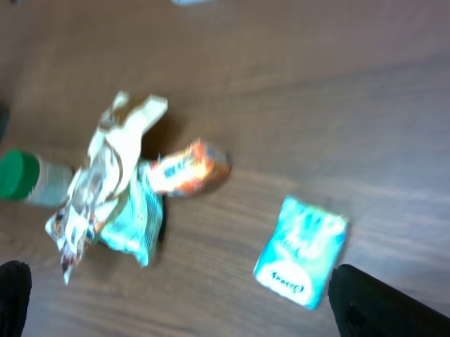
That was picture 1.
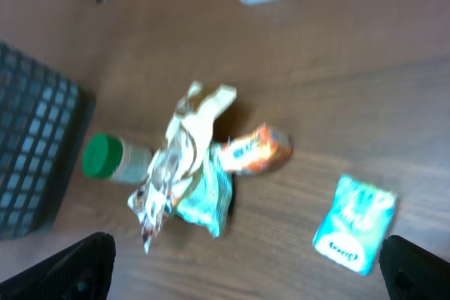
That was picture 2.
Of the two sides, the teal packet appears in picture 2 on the right.
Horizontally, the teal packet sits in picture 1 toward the right.
